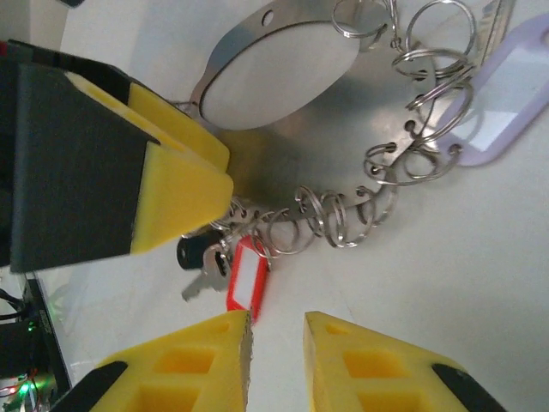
(1) Does the spot at (520, 334) fall at a range of less than 6.7 cm from the camera?
Solution: No
(2) Determine whether the spot at (18, 255) or the spot at (398, 127) is closer to the camera.
Solution: The spot at (18, 255)
(3) Let me know the depth of the spot at (222, 377). (Unit: cm) No need to be exact.
Solution: ~6 cm
